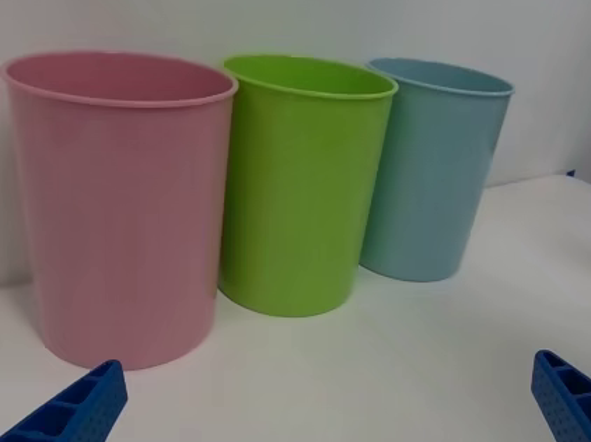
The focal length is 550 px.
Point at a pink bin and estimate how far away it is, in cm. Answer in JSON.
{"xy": [122, 188], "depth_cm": 37.3}
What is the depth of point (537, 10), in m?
0.824
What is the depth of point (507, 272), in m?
0.683
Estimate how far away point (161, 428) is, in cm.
38.8
